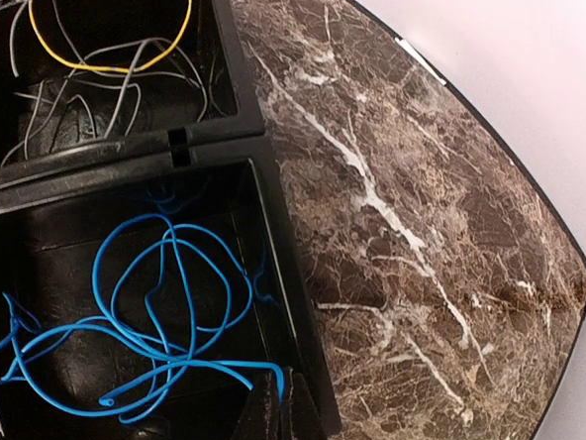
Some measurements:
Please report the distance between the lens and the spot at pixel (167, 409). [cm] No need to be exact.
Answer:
16
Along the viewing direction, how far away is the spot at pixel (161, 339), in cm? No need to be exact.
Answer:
17
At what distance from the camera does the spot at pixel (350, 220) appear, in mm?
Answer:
219
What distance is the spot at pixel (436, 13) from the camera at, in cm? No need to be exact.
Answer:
25
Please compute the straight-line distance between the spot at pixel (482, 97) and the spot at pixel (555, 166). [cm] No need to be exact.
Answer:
11
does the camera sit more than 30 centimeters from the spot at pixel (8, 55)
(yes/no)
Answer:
no
